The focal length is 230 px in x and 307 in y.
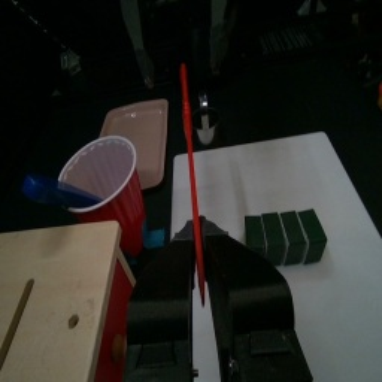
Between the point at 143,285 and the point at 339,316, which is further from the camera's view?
the point at 339,316

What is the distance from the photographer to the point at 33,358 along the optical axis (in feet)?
0.581

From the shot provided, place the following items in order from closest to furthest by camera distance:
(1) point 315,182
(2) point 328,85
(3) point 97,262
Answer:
(3) point 97,262 → (1) point 315,182 → (2) point 328,85

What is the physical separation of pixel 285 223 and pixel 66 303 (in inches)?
9.73

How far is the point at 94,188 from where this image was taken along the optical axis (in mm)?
340

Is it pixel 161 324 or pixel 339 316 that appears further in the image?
pixel 339 316

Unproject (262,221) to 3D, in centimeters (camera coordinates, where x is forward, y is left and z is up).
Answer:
(29.6, -9.5, -2.8)

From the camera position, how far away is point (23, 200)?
46.2 centimetres

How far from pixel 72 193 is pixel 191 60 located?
0.434 metres

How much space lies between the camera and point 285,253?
28.2 centimetres

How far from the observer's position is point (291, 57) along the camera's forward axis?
0.586 m

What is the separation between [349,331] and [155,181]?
0.318 m

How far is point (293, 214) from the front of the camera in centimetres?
29.3

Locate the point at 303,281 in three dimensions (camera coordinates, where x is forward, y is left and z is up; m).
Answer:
(0.290, -0.147, -0.084)

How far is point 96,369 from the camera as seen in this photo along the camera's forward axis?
0.181m

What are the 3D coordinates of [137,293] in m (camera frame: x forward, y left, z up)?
(0.075, 0.016, -0.024)

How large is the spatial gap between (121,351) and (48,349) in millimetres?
62

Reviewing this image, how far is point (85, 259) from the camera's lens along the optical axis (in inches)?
8.60

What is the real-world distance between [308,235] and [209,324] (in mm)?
143

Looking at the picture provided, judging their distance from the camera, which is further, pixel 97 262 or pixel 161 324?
pixel 97 262

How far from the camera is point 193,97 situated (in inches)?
22.21

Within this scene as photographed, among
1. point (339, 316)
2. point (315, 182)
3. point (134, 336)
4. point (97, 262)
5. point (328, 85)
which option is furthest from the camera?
point (328, 85)

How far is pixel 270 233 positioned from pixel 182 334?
237 mm
